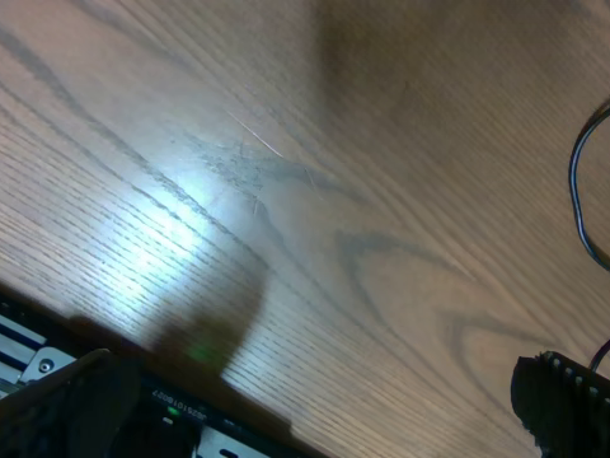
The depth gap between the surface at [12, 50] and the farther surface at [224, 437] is 6 centimetres.
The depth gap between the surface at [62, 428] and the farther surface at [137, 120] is 19 centimetres.
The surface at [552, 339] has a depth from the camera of 33 centimetres.
